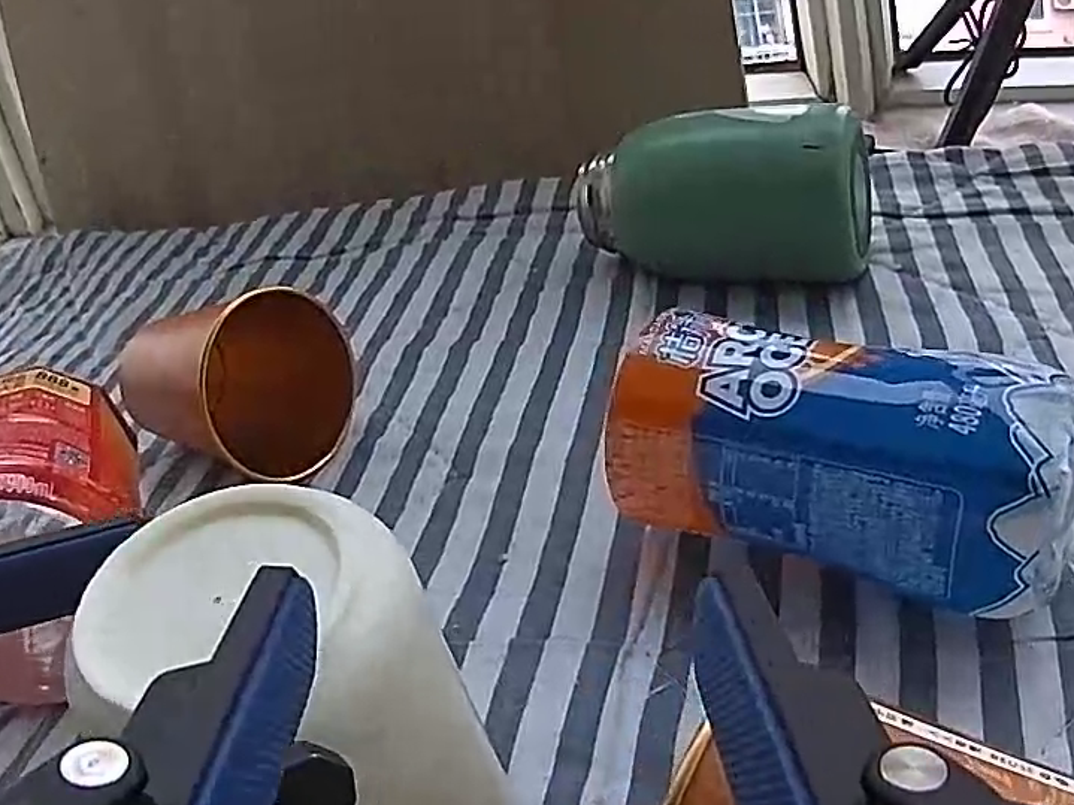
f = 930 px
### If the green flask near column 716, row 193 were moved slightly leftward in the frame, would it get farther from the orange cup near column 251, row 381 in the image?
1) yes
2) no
2)

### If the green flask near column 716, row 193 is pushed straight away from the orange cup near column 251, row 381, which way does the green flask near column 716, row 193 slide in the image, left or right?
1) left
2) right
2)

